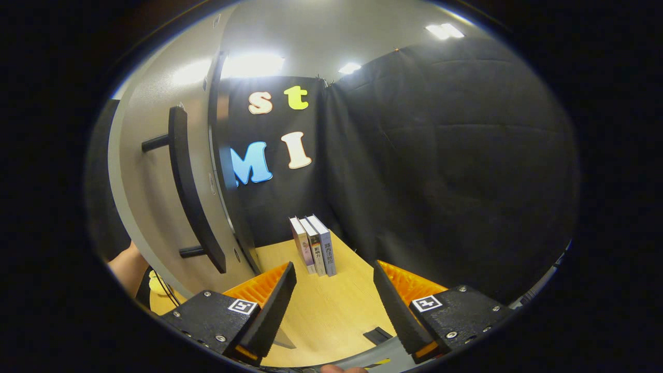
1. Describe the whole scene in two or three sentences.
A fisheye view shows a two-jawed gripper over a light wood surface with a few upright books standing toward the back. Black curtains hang behind, with colorful letters on one of them. On the left is a pale door or panel with a dark handle, and part of a person's hand shows near it.
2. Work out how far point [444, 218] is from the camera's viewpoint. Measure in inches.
23.9in
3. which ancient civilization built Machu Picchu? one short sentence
The Inca built Machu Picchu in the 15th century.
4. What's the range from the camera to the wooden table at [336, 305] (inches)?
16.6in
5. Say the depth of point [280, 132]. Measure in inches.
40.7in
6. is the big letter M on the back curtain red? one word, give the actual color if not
Blue
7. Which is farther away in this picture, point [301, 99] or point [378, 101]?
Point [301, 99]
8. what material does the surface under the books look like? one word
Wood
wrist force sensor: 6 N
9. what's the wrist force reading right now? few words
6 N
